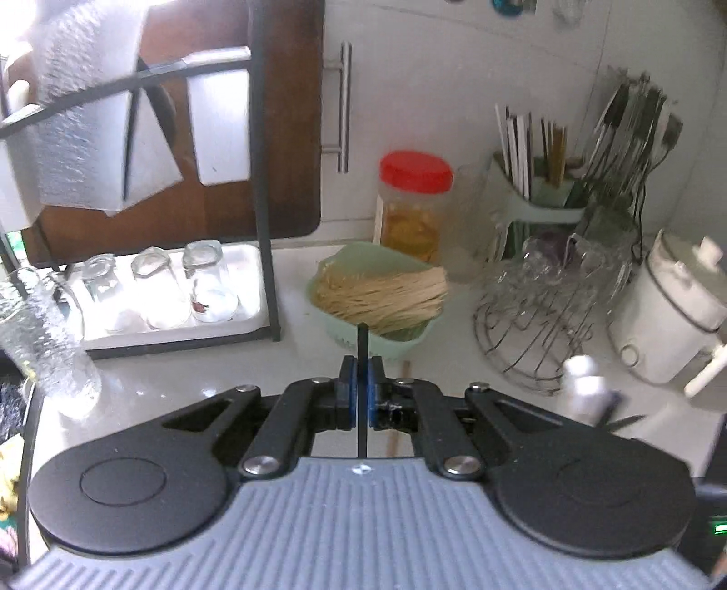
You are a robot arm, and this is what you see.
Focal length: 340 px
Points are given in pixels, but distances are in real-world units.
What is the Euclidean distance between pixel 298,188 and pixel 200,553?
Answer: 364mm.
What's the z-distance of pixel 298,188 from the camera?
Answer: 364mm.
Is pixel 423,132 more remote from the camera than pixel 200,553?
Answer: Yes.
